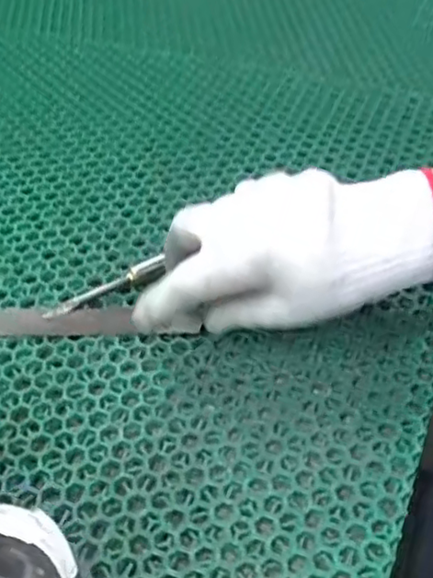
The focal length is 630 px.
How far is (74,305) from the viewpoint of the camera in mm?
384

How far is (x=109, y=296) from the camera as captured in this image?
396mm

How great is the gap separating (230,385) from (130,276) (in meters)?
0.098

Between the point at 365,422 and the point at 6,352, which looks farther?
the point at 6,352

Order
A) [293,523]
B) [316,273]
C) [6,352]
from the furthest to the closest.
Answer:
[6,352] → [316,273] → [293,523]

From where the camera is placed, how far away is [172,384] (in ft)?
1.148

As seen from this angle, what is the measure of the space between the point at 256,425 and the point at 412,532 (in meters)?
0.197

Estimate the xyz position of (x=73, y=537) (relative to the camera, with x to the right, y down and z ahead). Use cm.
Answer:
(-6.9, 12.0, 29.3)

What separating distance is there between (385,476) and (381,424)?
0.030 m

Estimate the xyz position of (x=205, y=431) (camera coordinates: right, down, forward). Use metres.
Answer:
(-0.006, 0.077, 0.328)

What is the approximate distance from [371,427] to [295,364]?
5.7 centimetres

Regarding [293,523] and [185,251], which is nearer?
[293,523]

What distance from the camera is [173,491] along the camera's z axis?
1.003 ft

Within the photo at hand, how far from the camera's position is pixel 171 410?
33.9 centimetres

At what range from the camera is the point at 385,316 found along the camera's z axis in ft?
1.213

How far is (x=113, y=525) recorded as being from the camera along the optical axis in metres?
0.296

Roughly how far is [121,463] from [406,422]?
151 mm

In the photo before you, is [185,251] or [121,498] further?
[185,251]

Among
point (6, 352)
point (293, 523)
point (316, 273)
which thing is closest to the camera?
point (293, 523)

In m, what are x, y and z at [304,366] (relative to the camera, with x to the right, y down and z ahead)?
(0.050, 0.045, 0.352)

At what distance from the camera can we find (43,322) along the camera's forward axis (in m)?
0.379

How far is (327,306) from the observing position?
0.324m

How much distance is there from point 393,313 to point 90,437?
7.41 inches
